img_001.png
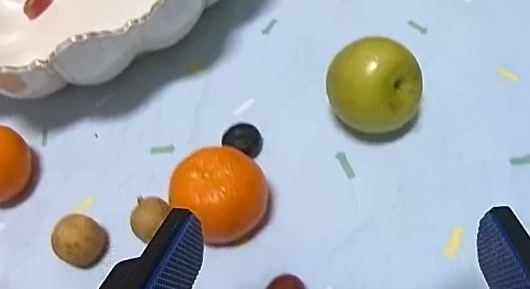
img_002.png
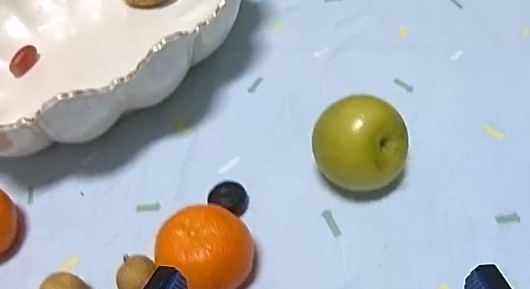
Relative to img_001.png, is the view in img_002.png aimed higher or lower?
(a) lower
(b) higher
(b)

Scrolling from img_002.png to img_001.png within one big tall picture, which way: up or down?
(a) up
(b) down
(b)

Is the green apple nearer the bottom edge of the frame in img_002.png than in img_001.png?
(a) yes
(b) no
(a)

